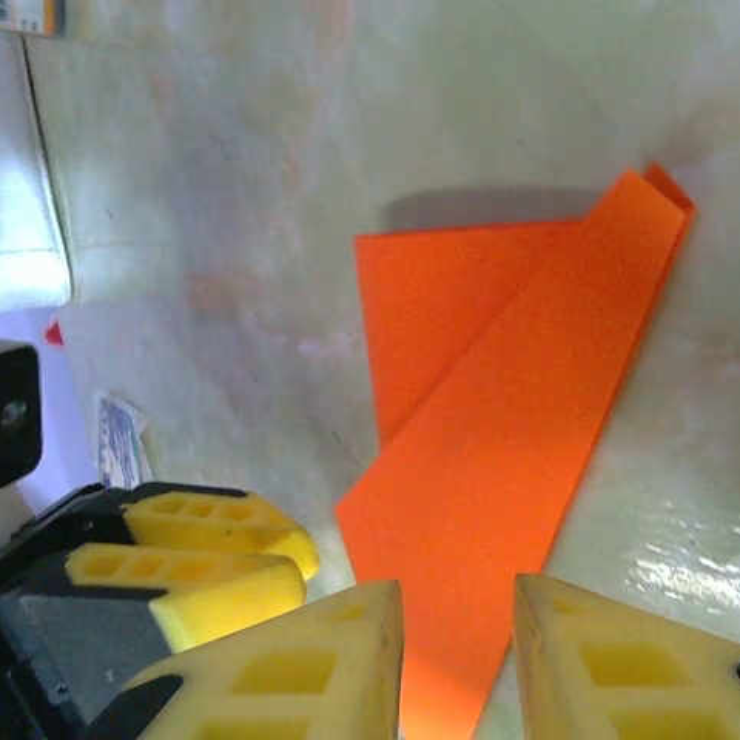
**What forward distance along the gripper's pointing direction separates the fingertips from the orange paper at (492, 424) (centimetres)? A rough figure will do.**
4

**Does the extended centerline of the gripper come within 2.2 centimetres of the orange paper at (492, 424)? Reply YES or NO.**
YES

